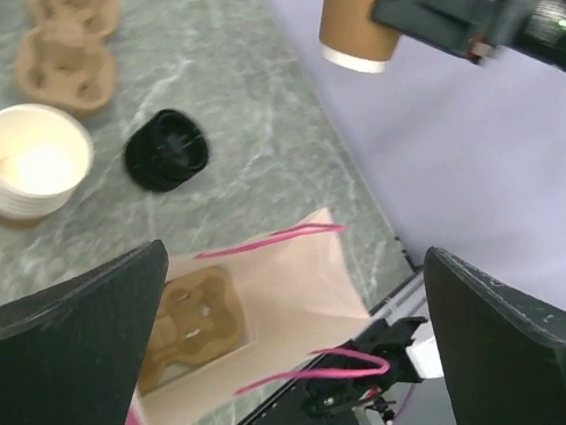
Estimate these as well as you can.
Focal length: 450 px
Which word, right or left, makes 'the cup is not to the ___ of the gripper' false from the camera's view?
(a) right
(b) left
(b)
To line up the gripper with the cup, which way, right or left, should the cup be moved in the camera's view?
(a) left
(b) right
(b)
